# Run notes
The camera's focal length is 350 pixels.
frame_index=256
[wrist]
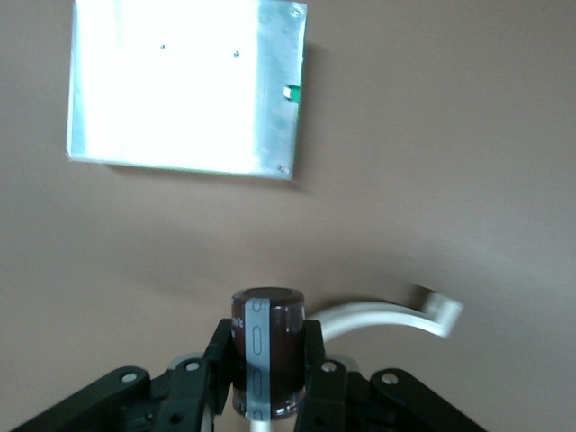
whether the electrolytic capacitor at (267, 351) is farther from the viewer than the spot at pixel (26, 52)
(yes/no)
no
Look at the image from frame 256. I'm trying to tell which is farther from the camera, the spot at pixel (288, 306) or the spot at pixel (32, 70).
the spot at pixel (32, 70)
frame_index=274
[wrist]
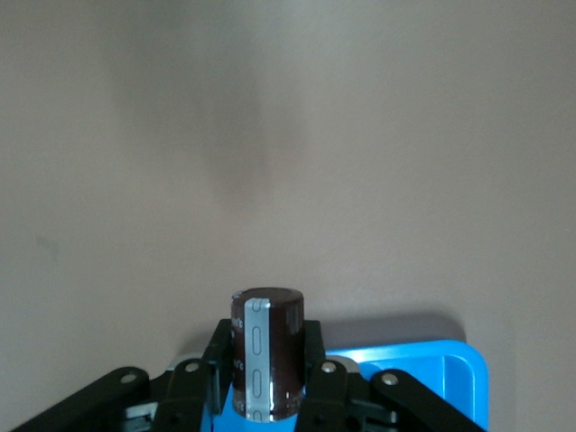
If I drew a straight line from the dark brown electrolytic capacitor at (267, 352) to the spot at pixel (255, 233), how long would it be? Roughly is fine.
Around 17 centimetres, point to point.
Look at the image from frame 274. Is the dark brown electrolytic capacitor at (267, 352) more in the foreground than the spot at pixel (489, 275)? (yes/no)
yes
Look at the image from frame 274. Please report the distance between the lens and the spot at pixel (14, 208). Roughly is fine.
Close to 29 centimetres.
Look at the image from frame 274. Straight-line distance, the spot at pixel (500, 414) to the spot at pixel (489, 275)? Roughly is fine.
approx 14 centimetres
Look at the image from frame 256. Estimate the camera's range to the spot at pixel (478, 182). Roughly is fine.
24 centimetres, roughly.
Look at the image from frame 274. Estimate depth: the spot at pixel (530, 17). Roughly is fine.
About 27 centimetres.
